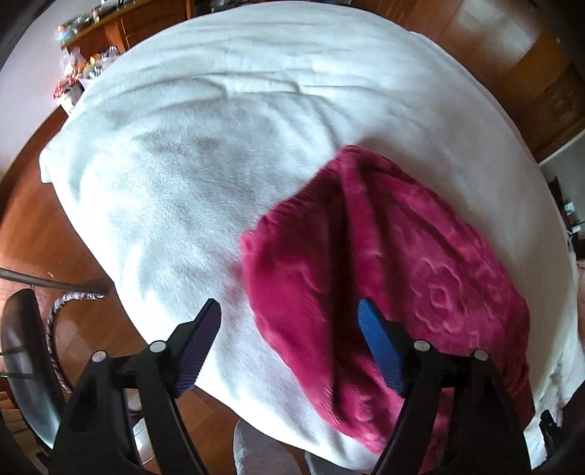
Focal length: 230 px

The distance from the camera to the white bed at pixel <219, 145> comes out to 221 millimetres.
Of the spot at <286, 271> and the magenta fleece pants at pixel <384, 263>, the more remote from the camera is the magenta fleece pants at pixel <384, 263>.
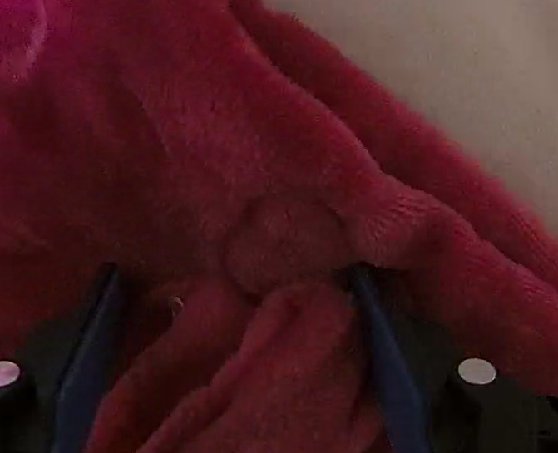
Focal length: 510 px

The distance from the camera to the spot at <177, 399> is 112 millimetres.
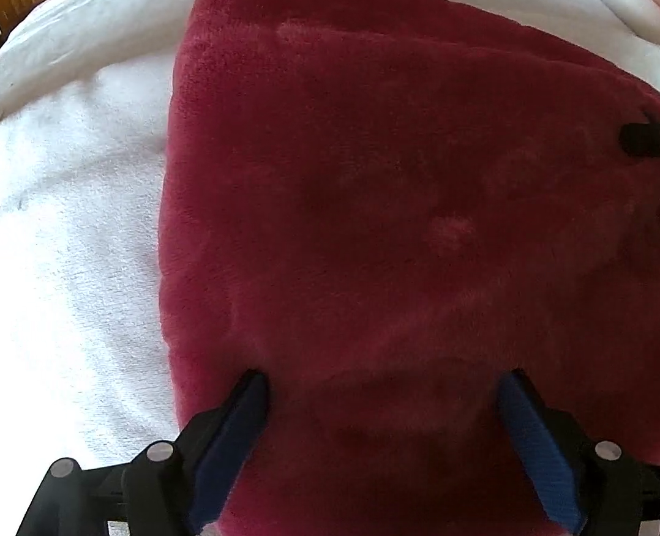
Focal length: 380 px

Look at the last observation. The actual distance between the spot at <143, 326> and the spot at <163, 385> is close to 31 millimetres.
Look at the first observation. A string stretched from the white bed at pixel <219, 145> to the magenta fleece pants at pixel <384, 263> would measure 202 millimetres.
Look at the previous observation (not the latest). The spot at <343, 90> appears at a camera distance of 117 millimetres.
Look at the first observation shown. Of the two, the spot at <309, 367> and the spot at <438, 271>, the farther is the spot at <438, 271>.
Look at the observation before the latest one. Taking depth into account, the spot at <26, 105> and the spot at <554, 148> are 139 millimetres apart.
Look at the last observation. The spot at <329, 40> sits 134 millimetres from the camera.
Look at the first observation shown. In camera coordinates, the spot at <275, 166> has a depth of 228 millimetres.
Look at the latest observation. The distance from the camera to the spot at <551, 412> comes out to 81 millimetres.
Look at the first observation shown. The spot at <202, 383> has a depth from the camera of 194 millimetres.
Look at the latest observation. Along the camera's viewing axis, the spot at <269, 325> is 113 millimetres out.
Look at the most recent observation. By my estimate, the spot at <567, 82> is 141 millimetres from the camera.
